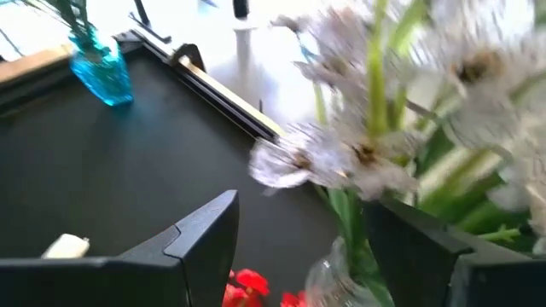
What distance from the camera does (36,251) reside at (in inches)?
12.94

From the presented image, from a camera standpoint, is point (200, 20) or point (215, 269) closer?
point (215, 269)

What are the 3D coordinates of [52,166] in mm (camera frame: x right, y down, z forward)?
(-335, 19, 406)

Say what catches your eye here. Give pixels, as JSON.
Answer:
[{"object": "white blooms", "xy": [358, 153]}]

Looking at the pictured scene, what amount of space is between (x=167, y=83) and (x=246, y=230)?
0.340 metres

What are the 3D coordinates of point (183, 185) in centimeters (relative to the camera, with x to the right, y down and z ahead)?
(-13.2, 4.4, 38.6)

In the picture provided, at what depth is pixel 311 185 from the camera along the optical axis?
1.271ft

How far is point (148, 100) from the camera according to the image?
0.499 metres

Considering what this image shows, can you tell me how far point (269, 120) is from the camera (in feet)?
1.481

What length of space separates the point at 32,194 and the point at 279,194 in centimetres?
33.9

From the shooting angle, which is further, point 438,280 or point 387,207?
point 387,207

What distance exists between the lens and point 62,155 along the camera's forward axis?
42.0 centimetres

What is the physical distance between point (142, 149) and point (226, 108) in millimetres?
146

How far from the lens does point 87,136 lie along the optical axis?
44.6 cm

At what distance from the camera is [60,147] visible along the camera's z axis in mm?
430

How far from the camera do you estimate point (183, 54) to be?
1.796 ft

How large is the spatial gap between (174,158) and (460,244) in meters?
0.405
